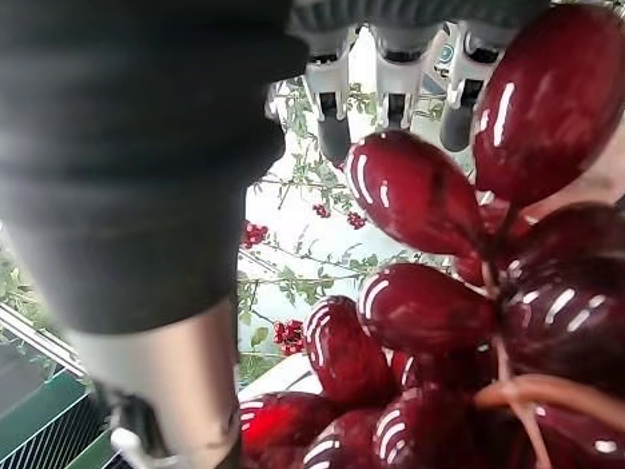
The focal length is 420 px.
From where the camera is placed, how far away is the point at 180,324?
0.064m

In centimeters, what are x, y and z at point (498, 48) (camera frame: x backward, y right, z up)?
(-10.8, 4.8, 4.8)

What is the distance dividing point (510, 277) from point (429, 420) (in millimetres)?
34

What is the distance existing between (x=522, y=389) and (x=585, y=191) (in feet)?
0.161

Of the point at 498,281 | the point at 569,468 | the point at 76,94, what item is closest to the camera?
the point at 76,94

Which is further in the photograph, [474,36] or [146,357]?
[474,36]

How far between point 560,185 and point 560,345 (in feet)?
0.115

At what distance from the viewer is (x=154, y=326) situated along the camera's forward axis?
0.206 feet

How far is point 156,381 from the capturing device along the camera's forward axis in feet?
0.219

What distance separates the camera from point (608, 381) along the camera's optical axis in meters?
0.068

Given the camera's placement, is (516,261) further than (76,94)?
Yes

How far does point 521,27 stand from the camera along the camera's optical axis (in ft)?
0.270

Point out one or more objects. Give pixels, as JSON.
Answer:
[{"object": "glossy oval grapes", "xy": [464, 352]}]

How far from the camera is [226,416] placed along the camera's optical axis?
0.248 ft

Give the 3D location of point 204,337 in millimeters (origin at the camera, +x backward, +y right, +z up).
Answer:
(-67, -17, -16)

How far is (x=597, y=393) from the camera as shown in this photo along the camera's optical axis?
0.068 meters

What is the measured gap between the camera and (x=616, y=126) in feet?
0.280

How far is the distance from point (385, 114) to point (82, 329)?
0.139 m
